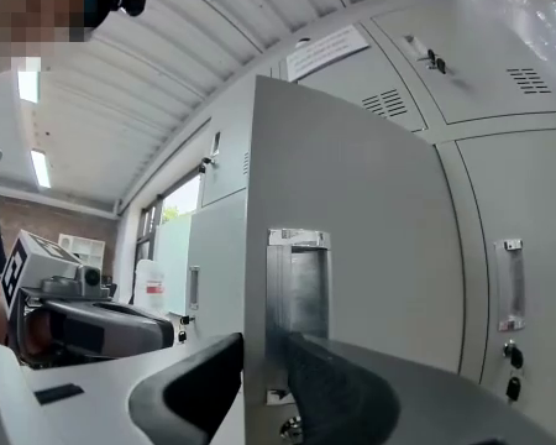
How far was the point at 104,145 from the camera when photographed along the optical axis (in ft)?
6.203

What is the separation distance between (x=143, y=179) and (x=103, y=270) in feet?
7.653

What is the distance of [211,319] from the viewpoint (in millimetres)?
365

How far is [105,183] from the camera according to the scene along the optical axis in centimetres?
274.2

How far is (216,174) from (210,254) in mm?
234

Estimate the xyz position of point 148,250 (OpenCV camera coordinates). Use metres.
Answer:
(-2.078, 0.416, 2.598)

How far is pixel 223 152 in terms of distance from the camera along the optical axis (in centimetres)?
52.6

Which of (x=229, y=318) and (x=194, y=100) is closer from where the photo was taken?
(x=229, y=318)

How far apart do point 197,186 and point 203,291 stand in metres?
2.108

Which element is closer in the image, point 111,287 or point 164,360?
point 164,360

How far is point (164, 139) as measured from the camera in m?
2.095

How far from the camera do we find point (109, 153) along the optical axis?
6.825 ft

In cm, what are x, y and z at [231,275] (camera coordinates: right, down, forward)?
(-9.6, 10.9, 36.9)

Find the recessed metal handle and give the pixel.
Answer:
(299, 287)

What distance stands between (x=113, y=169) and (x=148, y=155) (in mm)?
870

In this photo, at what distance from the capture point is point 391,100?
0.268 meters

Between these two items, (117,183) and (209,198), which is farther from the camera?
(117,183)

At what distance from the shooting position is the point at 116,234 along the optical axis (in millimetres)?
3379
